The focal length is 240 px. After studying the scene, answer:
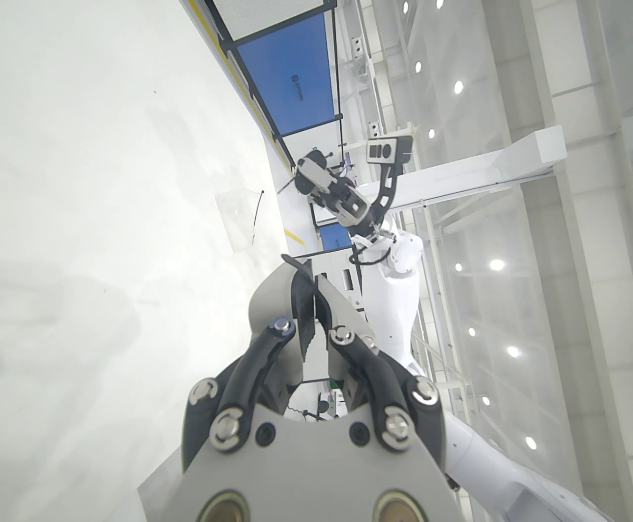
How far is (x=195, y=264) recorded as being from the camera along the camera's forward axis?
266 mm

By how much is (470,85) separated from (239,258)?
524.7 cm

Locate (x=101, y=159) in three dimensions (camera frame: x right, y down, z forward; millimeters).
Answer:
(-174, -95, 180)

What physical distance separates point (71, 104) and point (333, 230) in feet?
14.355

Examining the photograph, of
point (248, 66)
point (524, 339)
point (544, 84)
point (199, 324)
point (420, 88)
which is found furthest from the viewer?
point (420, 88)

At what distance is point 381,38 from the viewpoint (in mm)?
4872

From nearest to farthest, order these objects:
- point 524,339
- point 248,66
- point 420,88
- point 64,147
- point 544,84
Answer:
point 64,147
point 248,66
point 544,84
point 524,339
point 420,88

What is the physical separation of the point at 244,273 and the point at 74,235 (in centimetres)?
23.4

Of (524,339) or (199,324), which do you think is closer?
(199,324)

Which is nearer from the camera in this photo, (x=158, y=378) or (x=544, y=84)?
(x=158, y=378)

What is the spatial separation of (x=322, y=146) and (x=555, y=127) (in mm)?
2873

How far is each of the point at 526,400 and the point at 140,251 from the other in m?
5.489

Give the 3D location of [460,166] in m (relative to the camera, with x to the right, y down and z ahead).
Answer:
(2.165, -1.610, 3.247)

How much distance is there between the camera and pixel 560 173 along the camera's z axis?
2.764 meters

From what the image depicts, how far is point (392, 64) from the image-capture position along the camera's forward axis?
4.963m

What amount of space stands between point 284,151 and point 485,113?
324.0 centimetres

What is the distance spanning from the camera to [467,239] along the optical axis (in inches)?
177.86

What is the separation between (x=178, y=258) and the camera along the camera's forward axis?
24.1 cm

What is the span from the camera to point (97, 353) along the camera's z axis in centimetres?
15.0

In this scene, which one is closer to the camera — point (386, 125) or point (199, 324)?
point (199, 324)

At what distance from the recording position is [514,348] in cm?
378.5

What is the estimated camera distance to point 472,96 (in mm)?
3609

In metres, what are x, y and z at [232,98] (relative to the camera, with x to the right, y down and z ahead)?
(-0.174, -0.381, 0.474)
